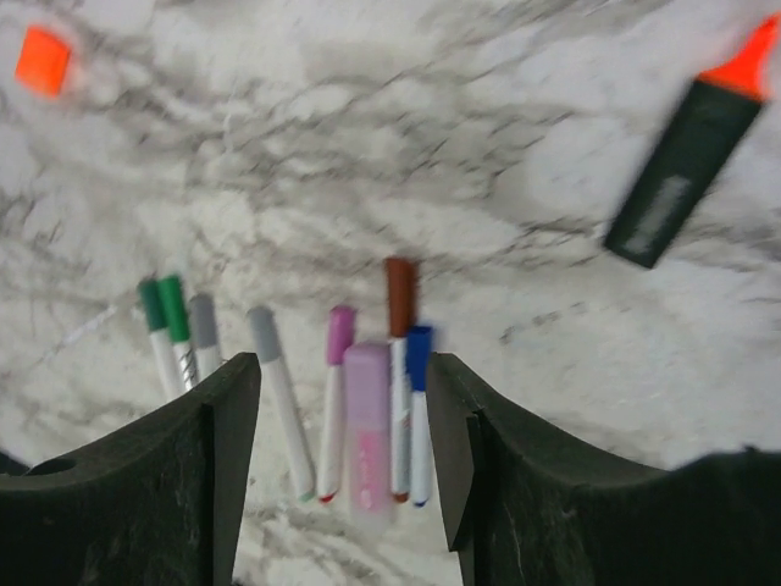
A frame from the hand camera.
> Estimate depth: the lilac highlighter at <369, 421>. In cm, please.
28.2 cm.
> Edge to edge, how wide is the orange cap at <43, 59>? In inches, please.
1.1 in.
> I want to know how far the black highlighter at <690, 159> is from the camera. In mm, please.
202 mm.
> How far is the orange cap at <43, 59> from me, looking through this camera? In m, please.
0.296 m.
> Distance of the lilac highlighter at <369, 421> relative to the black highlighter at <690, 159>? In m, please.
0.190 m.
